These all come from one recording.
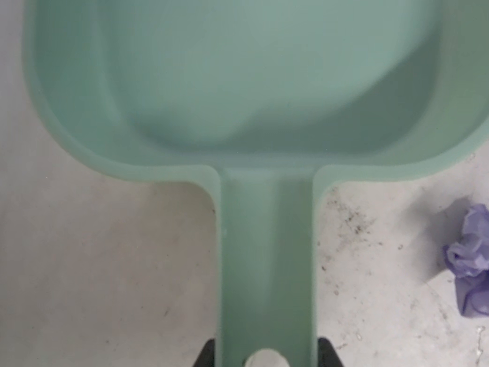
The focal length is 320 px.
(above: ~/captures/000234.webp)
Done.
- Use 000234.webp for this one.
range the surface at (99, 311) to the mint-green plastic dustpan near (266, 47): 11.2 cm
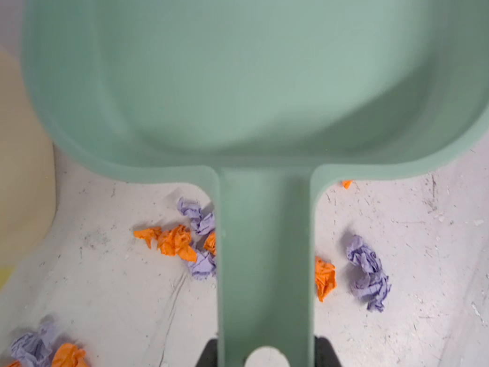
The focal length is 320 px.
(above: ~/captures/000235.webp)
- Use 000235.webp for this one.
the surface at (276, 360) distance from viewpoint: 8.3 cm
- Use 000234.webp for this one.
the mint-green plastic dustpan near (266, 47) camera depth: 11.5 cm
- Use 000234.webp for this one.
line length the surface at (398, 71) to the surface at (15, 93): 14.4 cm
